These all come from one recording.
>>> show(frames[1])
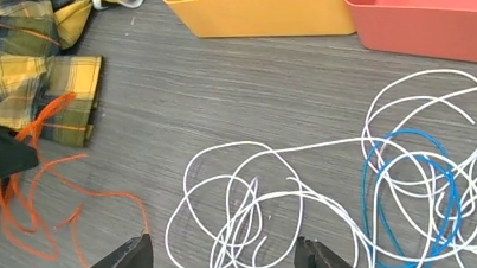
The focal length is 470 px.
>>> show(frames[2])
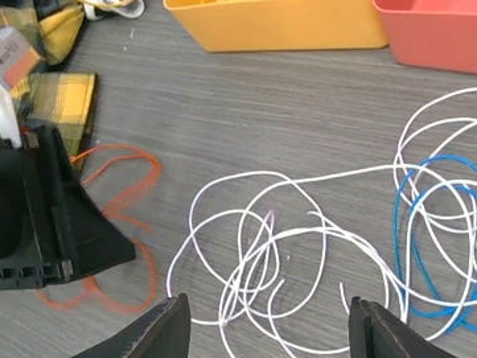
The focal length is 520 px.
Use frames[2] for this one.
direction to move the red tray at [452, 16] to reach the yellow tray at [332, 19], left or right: left
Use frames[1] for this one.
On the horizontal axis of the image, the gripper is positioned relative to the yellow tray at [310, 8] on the left.
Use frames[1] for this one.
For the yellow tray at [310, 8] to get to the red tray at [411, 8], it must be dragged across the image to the right.
